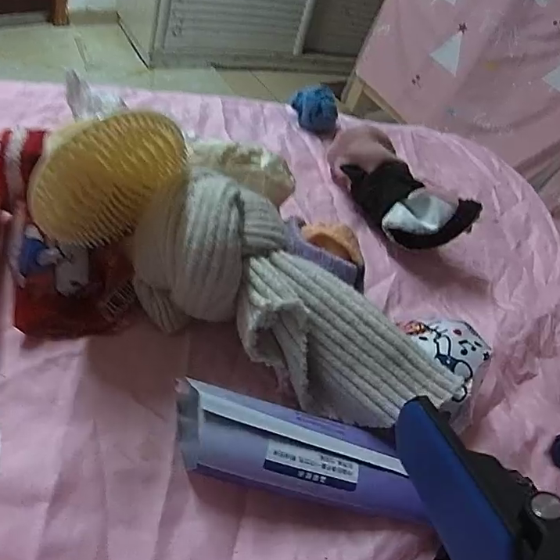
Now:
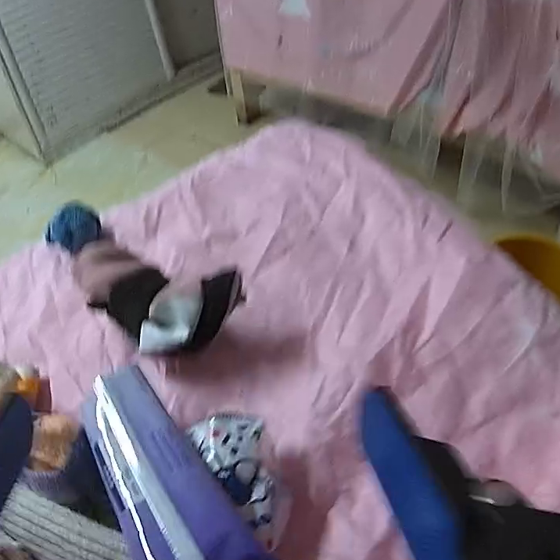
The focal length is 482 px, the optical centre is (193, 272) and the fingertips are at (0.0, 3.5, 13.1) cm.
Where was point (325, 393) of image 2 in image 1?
[507, 323]
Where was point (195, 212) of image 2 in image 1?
[413, 156]
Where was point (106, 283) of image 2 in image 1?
[378, 156]
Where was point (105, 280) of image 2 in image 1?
[376, 154]
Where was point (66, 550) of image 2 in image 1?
[358, 331]
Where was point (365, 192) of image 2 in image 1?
[533, 217]
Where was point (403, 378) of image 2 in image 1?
[546, 345]
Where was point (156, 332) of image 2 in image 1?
[409, 214]
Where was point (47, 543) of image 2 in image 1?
[339, 319]
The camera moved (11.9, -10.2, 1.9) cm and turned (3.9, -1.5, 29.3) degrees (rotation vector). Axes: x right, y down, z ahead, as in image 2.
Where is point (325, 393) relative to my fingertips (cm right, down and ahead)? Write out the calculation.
In image 1: (507, 323)
Lens distortion: too large to triangulate
Estimated depth ≈ 20.6 cm
Right of the camera ≈ 5.9 cm
Down from the camera ≈ 5.4 cm
From the fingertips = (right, down, depth) − fingertips = (5.9, 5.4, 20.6) − (0.0, 3.5, 13.1) = (5.9, 1.9, 7.5) cm
Between the fingers? no
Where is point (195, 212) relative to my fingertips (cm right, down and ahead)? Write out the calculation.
In image 1: (413, 156)
Lens distortion: too large to triangulate
Estimated depth ≈ 32.7 cm
Right of the camera = (x − centre x) × depth ÷ focal length = (195 − 193) × 32.7 ÷ 482 = 0.1 cm
Down from the camera = (y − centre y) × depth ÷ focal length = (212 − 272) × 32.7 ÷ 482 = -4.1 cm
From the fingertips = (right, down, depth) − fingertips = (0.1, -4.1, 32.7) − (0.0, 3.5, 13.1) = (0.1, -7.6, 19.6) cm
Between the fingers? no
